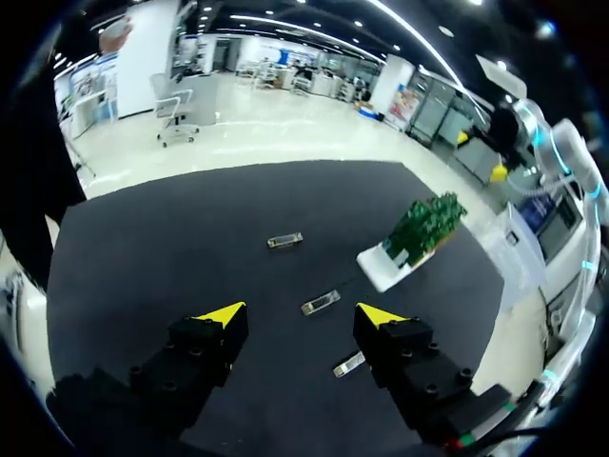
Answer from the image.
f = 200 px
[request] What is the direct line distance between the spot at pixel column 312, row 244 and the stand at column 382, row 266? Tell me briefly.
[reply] About 0.4 feet apart.
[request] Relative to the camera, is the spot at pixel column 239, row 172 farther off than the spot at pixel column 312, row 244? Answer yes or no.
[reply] yes
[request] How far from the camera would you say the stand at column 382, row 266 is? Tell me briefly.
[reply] The camera is 1.1 feet from the stand at column 382, row 266.
